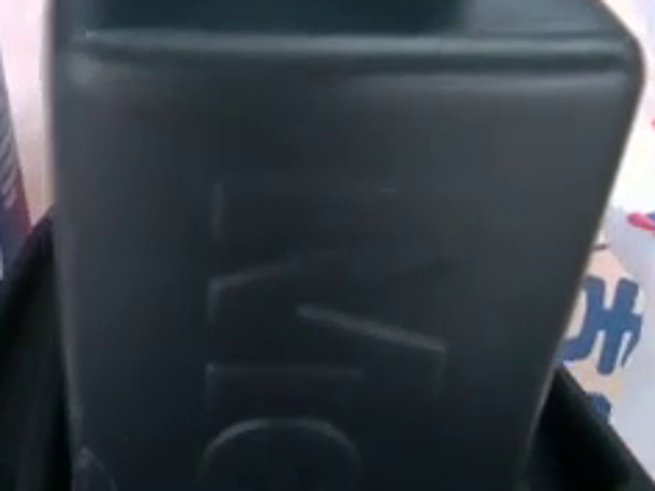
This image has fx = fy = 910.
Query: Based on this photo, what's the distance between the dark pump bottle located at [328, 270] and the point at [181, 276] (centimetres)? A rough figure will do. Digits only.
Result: 1
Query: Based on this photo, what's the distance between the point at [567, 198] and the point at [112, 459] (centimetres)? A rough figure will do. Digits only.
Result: 4
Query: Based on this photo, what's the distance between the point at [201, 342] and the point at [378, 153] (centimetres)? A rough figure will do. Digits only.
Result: 2
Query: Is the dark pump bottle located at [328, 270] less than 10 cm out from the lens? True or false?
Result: True
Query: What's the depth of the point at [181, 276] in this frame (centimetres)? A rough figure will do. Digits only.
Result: 6
